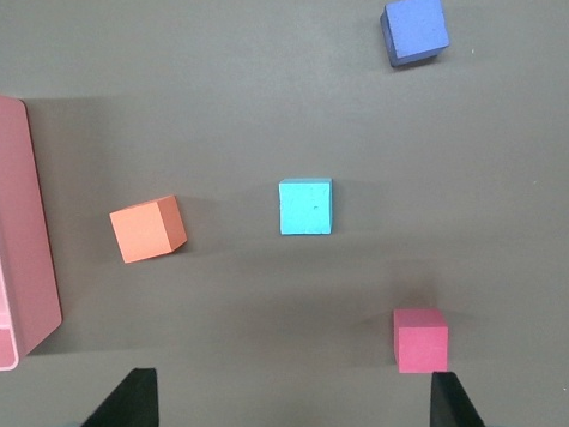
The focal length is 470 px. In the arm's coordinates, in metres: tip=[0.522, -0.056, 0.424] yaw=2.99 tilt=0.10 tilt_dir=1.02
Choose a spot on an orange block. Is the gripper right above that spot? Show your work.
Orange block: at (150, 230)
Spot straight below the gripper: (329, 202)
Gap right in the picture ≈ -0.209 m
Gap up in the picture ≈ -0.030 m
Picture right, in the arm's axes = (cos(yaw), sin(yaw)) = (cos(2.99), sin(2.99)) = (-0.989, 0.151)
Picture up, in the arm's axes = (-sin(yaw), cos(yaw)) = (-0.151, -0.989)
Move = gap right * picture right + gap up * picture up = -0.209 * (-0.989, 0.151) + (-0.030) * (-0.151, -0.989) = (0.211, -0.002) m
New position = tip + move = (0.522, -0.056) + (0.211, -0.002) = (0.733, -0.058) m
Distance to move = sqrt(0.211^2 + (-0.002)^2) = 0.211 m
Lined up (within 0.02 m)? 0.211 >= 0.02, so no
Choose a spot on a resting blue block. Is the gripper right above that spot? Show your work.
Resting blue block: at (413, 26)
Spot straight below the gripper: (329, 202)
Gap right in the picture ≈ 0.094 m
Gap up in the picture ≈ 0.190 m
Picture right, in the arm's axes = (cos(yaw), sin(yaw)) = (cos(2.99), sin(2.99)) = (-0.989, 0.151)
Picture up, in the arm's axes = (-sin(yaw), cos(yaw)) = (-0.151, -0.989)
Move = gap right * picture right + gap up * picture up = 0.094 * (-0.989, 0.151) + 0.190 * (-0.151, -0.989) = (-0.122, -0.174) m
New position = tip + move = (0.522, -0.056) + (-0.122, -0.174) = (0.400, -0.230) m
Distance to move = sqrt((-0.122)^2 + (-0.174)^2) = 0.213 m
Lined up (within 0.02 m)? 0.213 >= 0.02, so no
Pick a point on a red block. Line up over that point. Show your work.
Red block: at (422, 332)
Spot straight below the gripper: (329, 202)
Gap right in the picture ≈ 0.107 m
Gap up in the picture ≈ -0.159 m
Picture right, in the arm's axes = (cos(yaw), sin(yaw)) = (cos(2.99), sin(2.99)) = (-0.989, 0.151)
Picture up, in the arm's axes = (-sin(yaw), cos(yaw)) = (-0.151, -0.989)
Move = gap right * picture right + gap up * picture up = 0.107 * (-0.989, 0.151) + (-0.159) * (-0.151, -0.989) = (-0.082, 0.173) m
New position = tip + move = (0.522, -0.056) + (-0.082, 0.173) = (0.440, 0.117) m
Distance to move = sqrt((-0.082)^2 + 0.173^2) = 0.191 m
Already lined up (within 0.02 m)? 0.191 >= 0.02, so no
